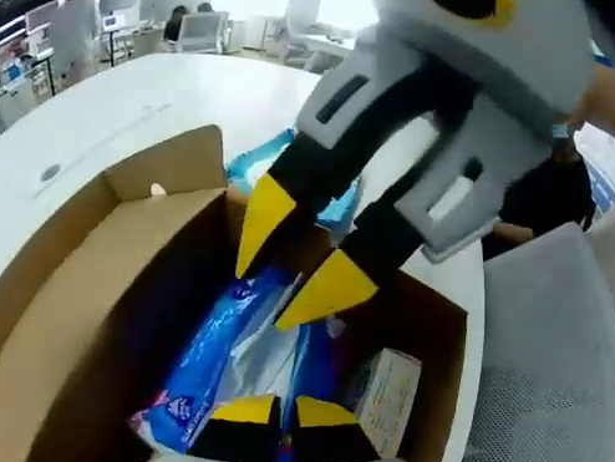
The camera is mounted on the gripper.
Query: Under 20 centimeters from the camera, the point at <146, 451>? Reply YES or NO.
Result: YES
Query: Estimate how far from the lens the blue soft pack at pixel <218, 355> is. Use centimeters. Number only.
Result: 10.7
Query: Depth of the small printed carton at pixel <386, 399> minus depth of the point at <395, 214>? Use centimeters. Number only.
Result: 2.4
